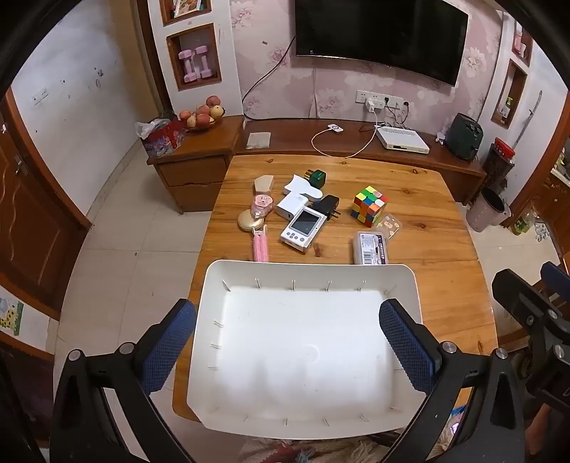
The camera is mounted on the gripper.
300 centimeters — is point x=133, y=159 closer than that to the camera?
Yes.
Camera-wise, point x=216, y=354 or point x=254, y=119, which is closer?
point x=216, y=354
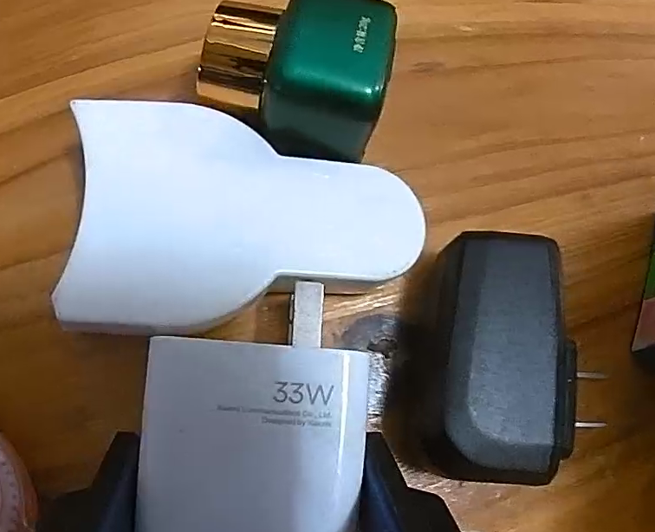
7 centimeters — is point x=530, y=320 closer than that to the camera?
No.
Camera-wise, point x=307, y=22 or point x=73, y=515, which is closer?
point x=73, y=515
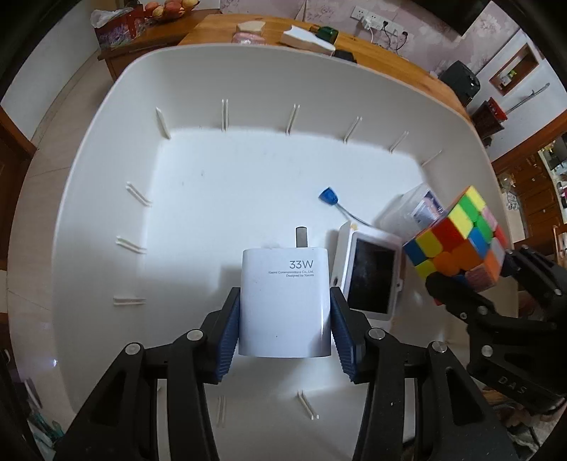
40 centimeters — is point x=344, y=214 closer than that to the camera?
Yes.
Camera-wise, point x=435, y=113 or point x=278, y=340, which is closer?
point x=278, y=340
